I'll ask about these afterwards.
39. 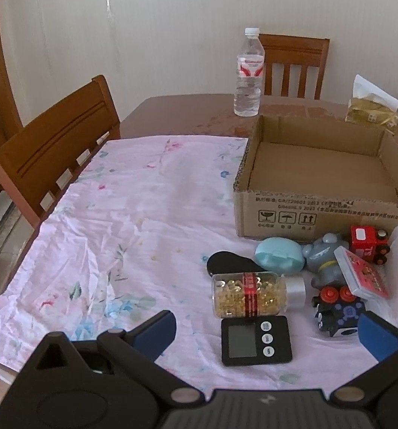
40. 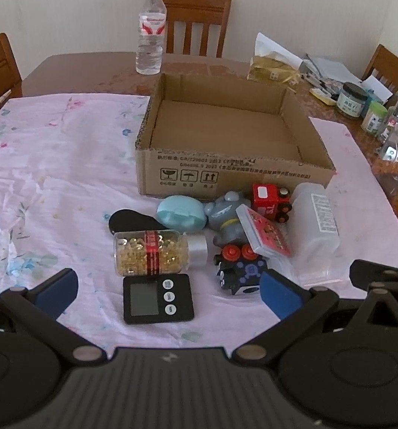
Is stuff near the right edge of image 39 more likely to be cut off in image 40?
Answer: no
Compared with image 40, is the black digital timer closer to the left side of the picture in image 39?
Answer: no
